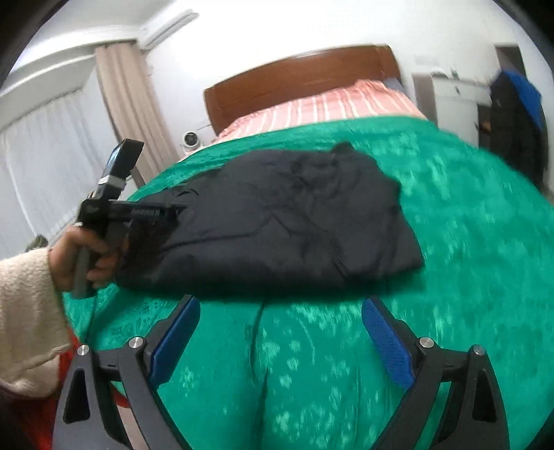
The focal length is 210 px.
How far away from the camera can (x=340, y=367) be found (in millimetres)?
138

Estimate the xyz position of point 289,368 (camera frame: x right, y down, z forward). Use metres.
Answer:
(0.008, 0.104, 0.150)

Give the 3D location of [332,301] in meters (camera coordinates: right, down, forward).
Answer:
(0.049, 0.059, 0.190)

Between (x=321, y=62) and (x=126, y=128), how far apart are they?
2.178m

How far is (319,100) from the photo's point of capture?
140.2 cm

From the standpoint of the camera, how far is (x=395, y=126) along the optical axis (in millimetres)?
642

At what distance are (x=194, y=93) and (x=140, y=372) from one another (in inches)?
105.81

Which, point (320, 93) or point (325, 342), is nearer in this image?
point (325, 342)

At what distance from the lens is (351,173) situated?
224 mm

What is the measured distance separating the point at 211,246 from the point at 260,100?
1.984m

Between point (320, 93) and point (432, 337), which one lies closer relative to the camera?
point (432, 337)

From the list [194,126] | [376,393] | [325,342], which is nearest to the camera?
[376,393]

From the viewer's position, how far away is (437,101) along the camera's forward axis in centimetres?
99.5

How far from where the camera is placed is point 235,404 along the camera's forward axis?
13.1 centimetres

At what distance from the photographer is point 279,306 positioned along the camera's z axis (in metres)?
0.201

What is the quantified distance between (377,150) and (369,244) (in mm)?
399

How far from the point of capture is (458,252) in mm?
175
